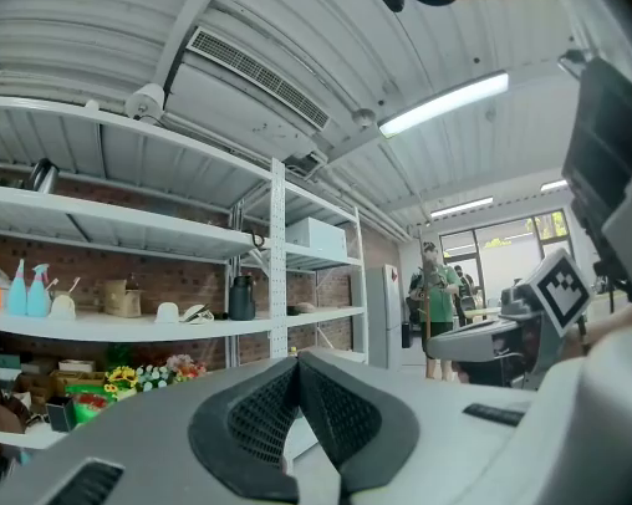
Is pixel (397, 228) farther from the camera than pixel (337, 230), or is it the other way around?
(a) pixel (337, 230) (b) pixel (397, 228)
b
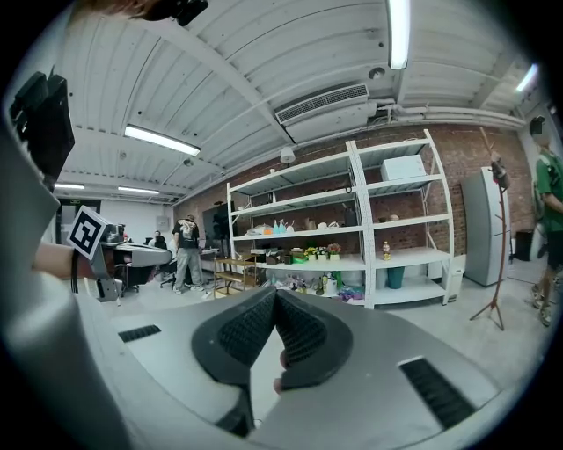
Is pixel (276, 153) farther from the camera than pixel (284, 155), or is it the other way around?
(a) pixel (284, 155) (b) pixel (276, 153)
b
